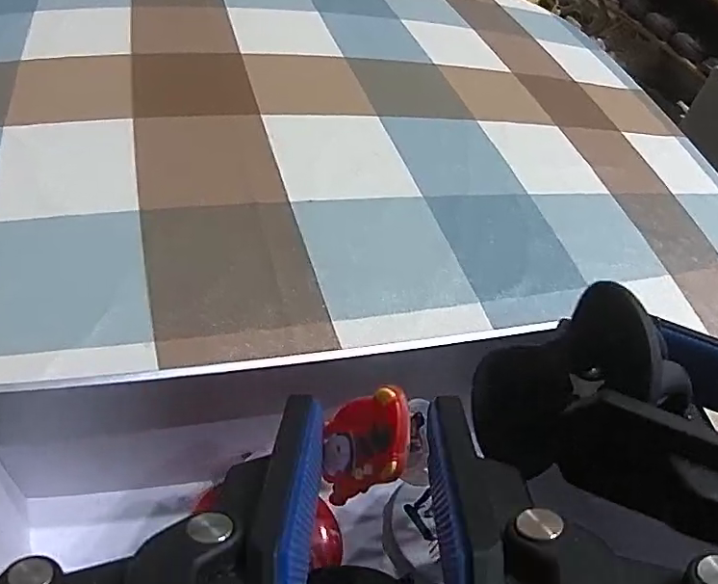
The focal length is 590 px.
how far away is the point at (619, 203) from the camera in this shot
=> 31.8 cm.
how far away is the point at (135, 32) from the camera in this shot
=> 30.7 cm.
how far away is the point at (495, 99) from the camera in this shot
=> 35.8 cm.
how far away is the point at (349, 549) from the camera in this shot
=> 16.1 cm.
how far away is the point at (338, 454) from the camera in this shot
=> 12.6 cm.
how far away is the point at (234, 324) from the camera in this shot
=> 20.2 cm.
